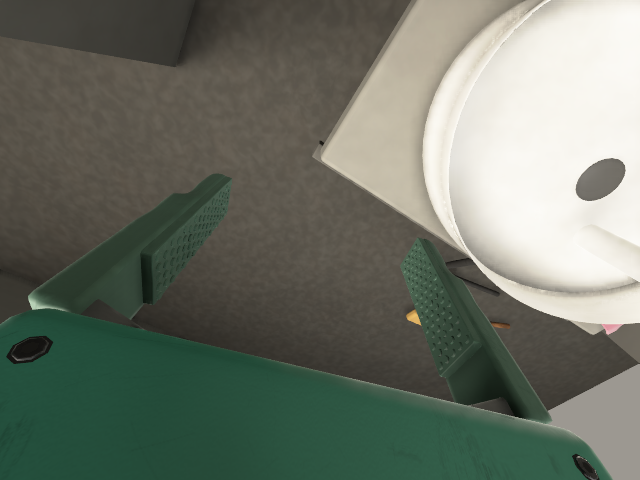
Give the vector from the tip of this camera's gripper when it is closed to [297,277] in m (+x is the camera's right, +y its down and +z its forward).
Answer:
(-0.143, 0.243, 1.486)

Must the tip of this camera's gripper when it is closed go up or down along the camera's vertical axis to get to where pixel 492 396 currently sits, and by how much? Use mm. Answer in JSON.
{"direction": "down", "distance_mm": 56}

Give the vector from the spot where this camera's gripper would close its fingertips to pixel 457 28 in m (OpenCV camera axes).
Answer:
(0.250, -0.379, 0.331)

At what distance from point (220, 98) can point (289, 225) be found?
2.224 ft

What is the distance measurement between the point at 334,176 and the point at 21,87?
141.7 centimetres

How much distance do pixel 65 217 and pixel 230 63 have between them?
4.067ft

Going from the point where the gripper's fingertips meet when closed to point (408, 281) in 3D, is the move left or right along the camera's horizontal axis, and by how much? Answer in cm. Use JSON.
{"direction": "right", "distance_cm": 4.6}

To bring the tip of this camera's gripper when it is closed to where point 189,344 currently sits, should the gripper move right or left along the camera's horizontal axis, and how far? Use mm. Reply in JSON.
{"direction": "left", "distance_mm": 24}

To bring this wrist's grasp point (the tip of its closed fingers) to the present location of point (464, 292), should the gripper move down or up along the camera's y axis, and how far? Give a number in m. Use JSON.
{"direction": "down", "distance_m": 0.030}

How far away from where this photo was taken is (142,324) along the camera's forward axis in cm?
181.2

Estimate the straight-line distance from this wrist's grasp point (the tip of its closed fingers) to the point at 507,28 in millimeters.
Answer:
516

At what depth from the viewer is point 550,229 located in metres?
0.664

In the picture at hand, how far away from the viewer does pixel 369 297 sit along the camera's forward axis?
67.46 inches

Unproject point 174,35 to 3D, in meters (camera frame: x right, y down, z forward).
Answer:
(-0.546, -0.767, 0.978)

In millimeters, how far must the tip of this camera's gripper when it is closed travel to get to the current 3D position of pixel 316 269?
1468

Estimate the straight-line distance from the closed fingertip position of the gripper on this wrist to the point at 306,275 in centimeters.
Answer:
149.9

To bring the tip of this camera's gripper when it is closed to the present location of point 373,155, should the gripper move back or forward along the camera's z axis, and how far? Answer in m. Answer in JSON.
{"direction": "forward", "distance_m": 0.442}

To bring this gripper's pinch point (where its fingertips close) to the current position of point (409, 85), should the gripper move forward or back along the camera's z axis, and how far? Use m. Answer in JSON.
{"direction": "forward", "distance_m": 0.375}

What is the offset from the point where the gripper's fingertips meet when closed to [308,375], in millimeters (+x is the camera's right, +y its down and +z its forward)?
(-4, 32, -100)

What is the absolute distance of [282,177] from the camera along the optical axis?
132.0 centimetres
